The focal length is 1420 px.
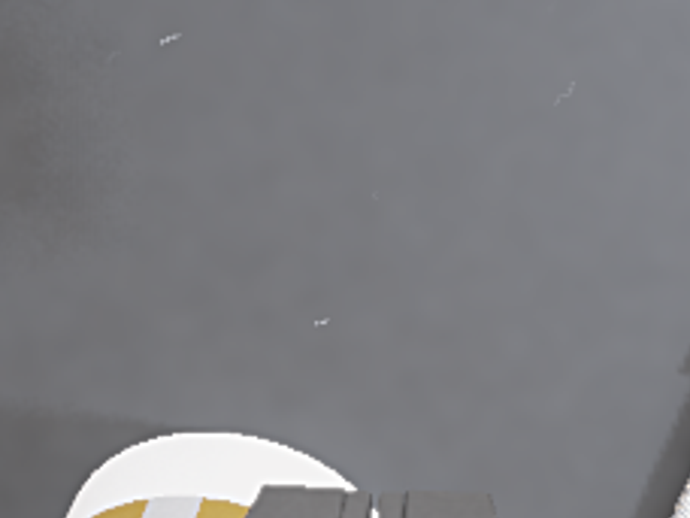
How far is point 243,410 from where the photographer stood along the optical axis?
8.38 inches

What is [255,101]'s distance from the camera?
187mm

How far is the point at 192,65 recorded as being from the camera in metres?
0.186

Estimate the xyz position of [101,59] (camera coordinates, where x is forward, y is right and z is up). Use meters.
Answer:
(0.187, -0.031, 0.026)

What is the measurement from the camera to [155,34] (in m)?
0.184

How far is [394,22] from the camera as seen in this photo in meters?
0.178

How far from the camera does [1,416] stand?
0.723 feet

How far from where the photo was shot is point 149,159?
0.194m

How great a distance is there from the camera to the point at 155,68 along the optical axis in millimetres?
187

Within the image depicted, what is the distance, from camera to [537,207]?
0.188 metres
